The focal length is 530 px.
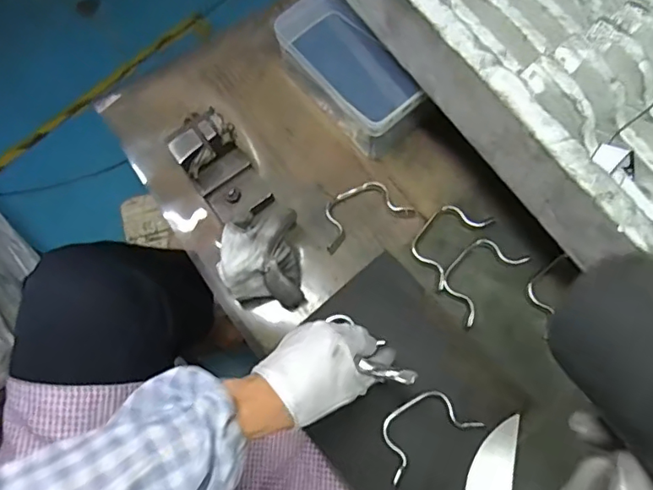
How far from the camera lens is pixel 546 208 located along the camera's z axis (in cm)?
44.5

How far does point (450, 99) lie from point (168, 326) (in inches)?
13.95

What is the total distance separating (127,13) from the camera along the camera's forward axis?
69.68 inches

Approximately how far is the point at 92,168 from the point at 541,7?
1.359 m

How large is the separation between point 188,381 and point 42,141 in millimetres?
1385

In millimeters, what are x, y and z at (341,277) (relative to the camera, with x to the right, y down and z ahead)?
(16, 34, 558)

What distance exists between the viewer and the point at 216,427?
37.9cm

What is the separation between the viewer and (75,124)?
154.6cm

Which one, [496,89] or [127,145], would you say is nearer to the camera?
[496,89]

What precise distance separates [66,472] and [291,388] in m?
0.165

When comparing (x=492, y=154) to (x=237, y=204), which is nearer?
(x=492, y=154)

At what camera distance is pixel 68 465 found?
0.366 metres

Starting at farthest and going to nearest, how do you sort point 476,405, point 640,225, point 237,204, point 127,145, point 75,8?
point 75,8 > point 127,145 > point 237,204 > point 476,405 > point 640,225

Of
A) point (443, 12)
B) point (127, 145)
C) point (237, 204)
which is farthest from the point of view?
point (127, 145)

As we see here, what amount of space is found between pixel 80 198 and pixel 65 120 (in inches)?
9.90

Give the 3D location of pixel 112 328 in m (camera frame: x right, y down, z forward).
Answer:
(-0.194, 0.076, 0.484)

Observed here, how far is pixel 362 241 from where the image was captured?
1.871 ft

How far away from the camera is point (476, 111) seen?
0.455 meters

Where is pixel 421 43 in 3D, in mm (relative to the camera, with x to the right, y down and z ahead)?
(85, -179, 474)

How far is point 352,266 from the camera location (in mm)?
562

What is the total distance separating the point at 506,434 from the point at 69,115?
1549mm

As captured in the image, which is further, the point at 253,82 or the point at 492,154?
the point at 253,82

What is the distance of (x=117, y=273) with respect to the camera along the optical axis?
1.571 feet
